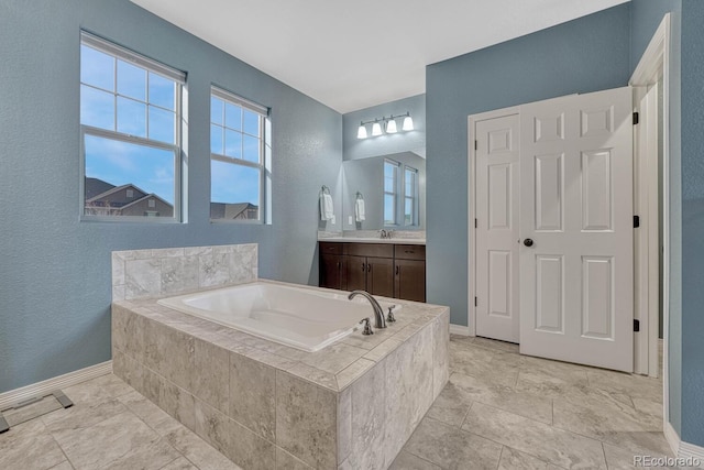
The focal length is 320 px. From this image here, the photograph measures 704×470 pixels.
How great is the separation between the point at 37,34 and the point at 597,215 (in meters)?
3.79

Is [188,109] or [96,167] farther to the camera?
[188,109]

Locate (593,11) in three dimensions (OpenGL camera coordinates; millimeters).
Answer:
(1820, 1683, -2389)

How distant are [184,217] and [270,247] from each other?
3.17ft

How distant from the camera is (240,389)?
1.33 meters

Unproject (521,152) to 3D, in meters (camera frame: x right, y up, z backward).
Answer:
(1.34, 0.65, -2.50)

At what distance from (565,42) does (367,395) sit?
3.00m

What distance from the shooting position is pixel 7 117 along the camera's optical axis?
1781 mm

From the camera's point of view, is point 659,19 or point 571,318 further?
point 571,318

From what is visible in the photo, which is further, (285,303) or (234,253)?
(234,253)

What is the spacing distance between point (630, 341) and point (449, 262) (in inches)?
54.7

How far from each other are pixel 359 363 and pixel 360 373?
0.08 m

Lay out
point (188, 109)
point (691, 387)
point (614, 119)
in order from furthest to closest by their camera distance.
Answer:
point (188, 109) → point (614, 119) → point (691, 387)

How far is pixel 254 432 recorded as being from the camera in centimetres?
129

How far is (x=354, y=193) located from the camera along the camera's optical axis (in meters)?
4.43

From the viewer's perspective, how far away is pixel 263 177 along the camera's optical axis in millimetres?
3441

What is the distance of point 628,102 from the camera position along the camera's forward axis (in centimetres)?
215

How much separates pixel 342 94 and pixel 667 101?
3.00 meters

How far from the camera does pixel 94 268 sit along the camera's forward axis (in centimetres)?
213

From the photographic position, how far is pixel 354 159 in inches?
173

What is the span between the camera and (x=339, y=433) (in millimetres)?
1052

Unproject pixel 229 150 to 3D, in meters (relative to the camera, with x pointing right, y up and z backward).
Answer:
(-1.21, 0.84, -3.13)

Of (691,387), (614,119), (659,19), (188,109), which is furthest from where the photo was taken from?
(188,109)
